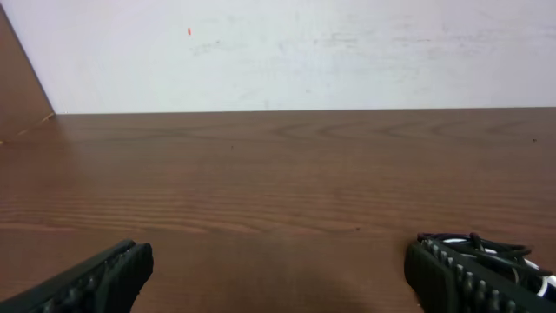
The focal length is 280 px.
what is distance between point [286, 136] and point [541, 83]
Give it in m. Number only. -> 0.523
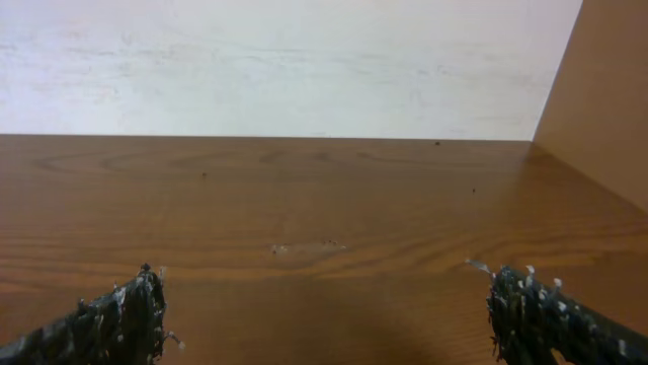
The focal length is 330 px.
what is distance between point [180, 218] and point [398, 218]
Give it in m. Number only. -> 0.268
